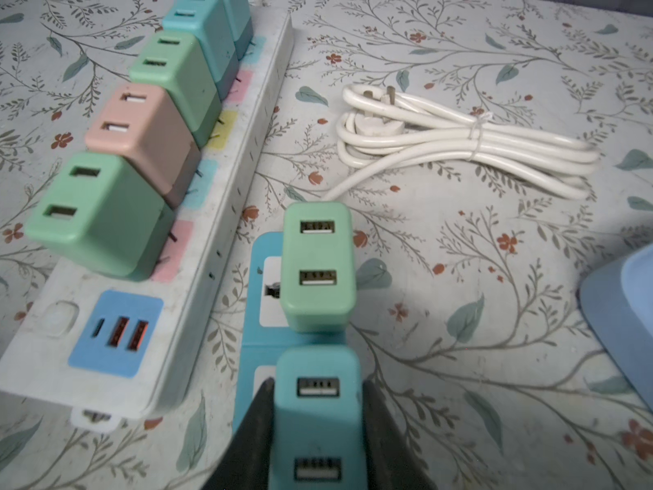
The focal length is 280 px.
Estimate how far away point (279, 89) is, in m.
0.247
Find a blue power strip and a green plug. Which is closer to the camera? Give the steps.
Blue power strip: at (249, 339), depth ≈ 12.8 cm
Green plug: at (318, 268), depth ≈ 9.4 cm
Comparison: 9.4 < 12.8
Closer to the camera: green plug
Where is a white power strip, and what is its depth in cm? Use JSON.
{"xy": [39, 373], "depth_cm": 12.4}
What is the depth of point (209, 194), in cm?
16.3
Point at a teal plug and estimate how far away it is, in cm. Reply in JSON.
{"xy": [318, 424], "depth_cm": 7.6}
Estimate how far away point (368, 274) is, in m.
0.173
